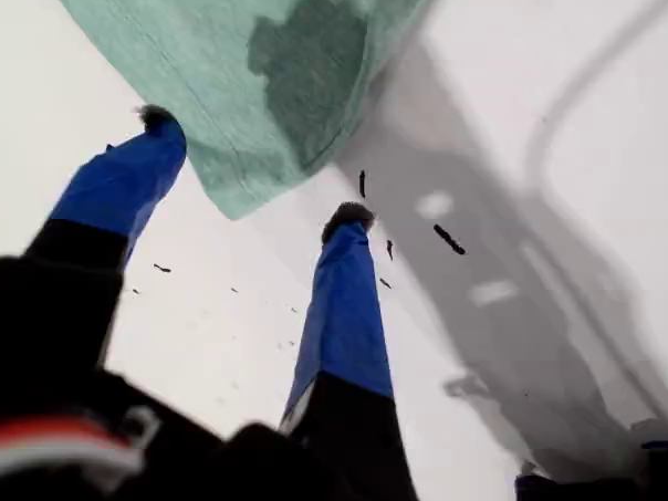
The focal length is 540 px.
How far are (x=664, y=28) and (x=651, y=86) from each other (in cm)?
1.5

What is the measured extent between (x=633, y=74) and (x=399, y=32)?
2.66 inches

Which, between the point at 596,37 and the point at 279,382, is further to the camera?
the point at 279,382

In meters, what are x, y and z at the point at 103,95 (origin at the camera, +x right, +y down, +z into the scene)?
(-0.103, -0.069, 0.242)

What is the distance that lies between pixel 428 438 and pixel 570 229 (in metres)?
0.131

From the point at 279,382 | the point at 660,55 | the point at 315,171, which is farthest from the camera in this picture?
the point at 279,382

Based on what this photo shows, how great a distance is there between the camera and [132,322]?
0.326m

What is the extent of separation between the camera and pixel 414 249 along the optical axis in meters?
0.212

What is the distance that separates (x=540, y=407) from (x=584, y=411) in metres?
0.016

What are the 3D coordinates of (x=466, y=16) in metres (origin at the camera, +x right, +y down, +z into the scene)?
(0.039, -0.069, 0.163)

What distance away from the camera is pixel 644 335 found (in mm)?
190

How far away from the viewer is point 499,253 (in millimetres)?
197

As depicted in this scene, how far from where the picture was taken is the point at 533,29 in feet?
0.516

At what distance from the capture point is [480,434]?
247 mm

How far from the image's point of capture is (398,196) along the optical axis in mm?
203

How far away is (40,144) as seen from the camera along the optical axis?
279 millimetres

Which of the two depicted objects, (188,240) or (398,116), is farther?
(188,240)

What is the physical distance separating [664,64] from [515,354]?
4.53 inches

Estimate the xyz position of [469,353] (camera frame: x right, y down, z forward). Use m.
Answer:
(0.056, 0.043, 0.227)

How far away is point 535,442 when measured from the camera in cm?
23.6

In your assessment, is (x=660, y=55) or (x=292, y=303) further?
(x=292, y=303)

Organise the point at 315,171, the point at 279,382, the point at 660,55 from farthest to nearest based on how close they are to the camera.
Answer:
the point at 279,382
the point at 315,171
the point at 660,55

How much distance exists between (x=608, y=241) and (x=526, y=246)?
0.99 inches
